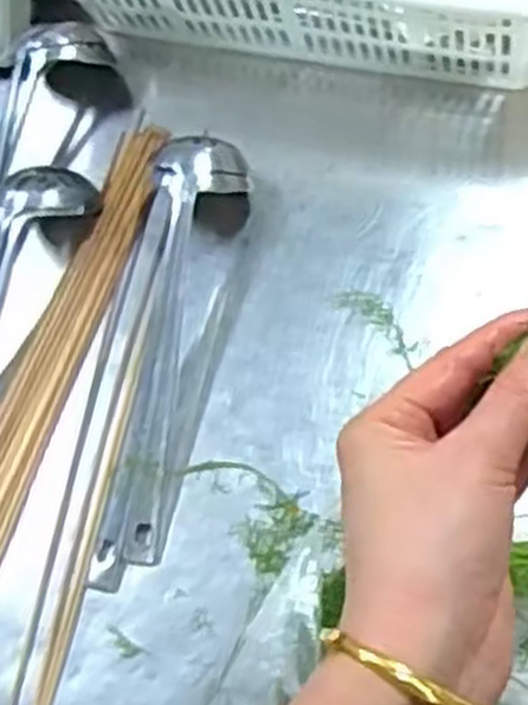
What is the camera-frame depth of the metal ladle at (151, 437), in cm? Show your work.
Edges: (195, 134), (119, 586)
Real size parallel to the image plane ≈ 28.6 cm
Apparent size = √((195 − 119)² + (586 − 134)²) = 458 px
Focal length ≈ 940 px
Depth = focal length × real size / apparent size = 940 × 28.6 / 458 = 58.7 cm
